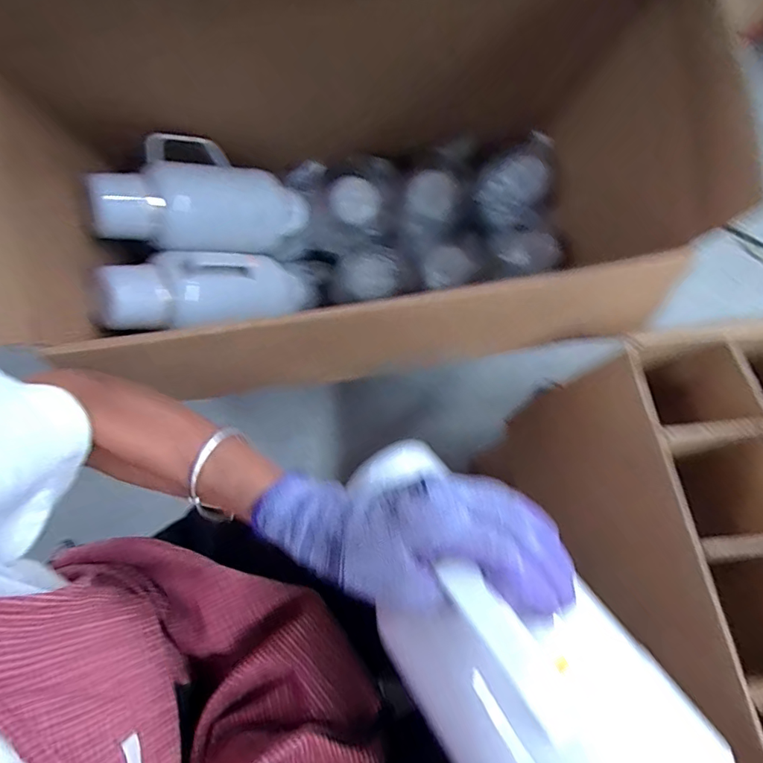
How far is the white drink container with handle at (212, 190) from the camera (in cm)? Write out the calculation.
Edge pixels: (86, 187), (307, 202)
True size: about 30.5 cm
Apparent size = sqrt((307 - 86)^2 + (202 - 187)^2) = 222 px
Focal length: about 480 px
Depth = focal length * true size / apparent size = 480 * 30.5 / 222 = 65.9 cm
